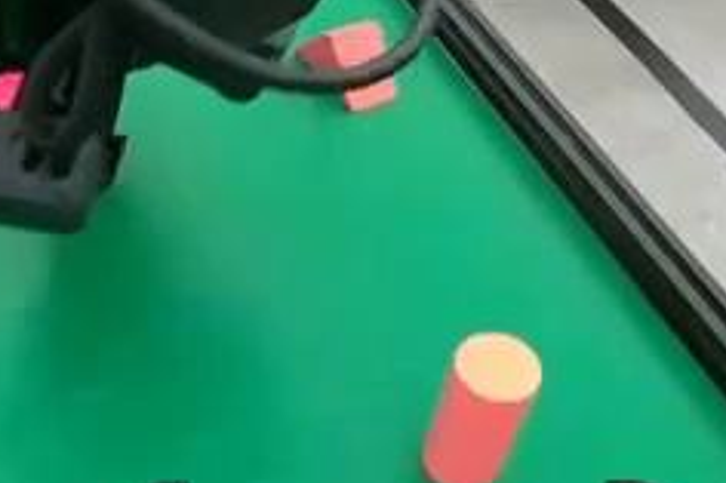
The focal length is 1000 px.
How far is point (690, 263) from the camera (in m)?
0.431
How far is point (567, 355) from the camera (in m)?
0.415
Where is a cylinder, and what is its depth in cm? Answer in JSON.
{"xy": [496, 364], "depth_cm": 33.0}
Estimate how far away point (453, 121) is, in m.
0.506
